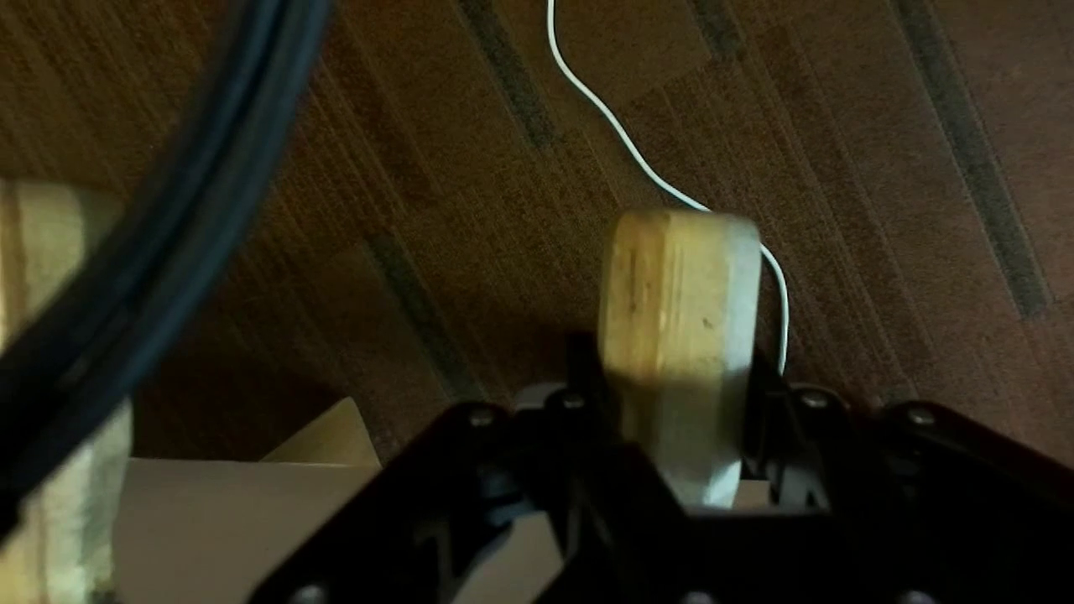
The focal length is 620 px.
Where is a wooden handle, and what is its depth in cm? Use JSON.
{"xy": [680, 283], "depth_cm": 13.6}
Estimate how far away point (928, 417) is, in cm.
11.9
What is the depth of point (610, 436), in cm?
11.0
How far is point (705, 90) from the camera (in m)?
0.98
